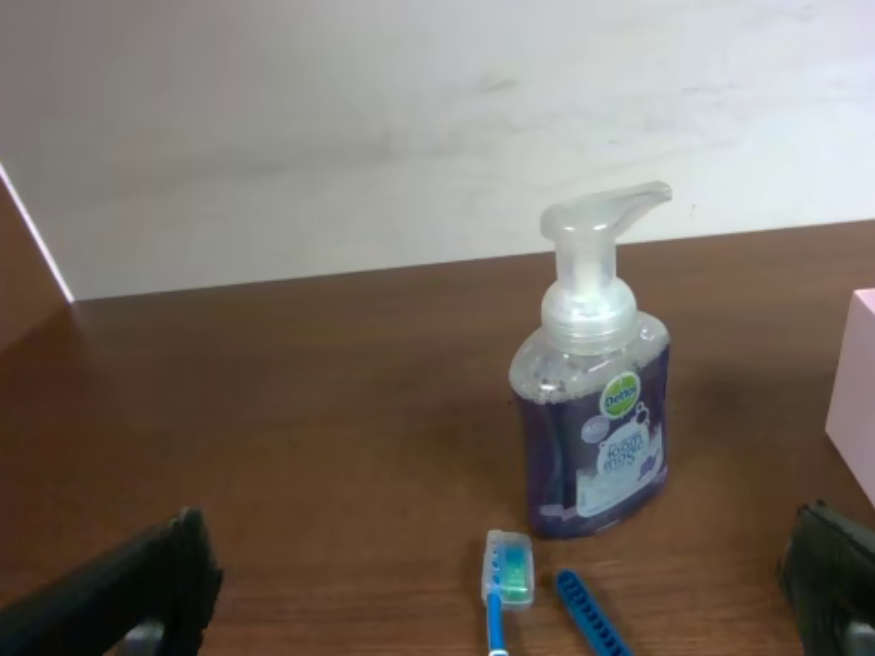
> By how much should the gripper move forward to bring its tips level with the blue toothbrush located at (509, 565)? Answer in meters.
0.130 meters
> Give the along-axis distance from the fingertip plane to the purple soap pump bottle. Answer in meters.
0.152 meters
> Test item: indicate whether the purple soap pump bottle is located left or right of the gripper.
right
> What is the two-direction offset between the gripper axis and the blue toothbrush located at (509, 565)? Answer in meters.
0.003 meters right; 0.150 meters down
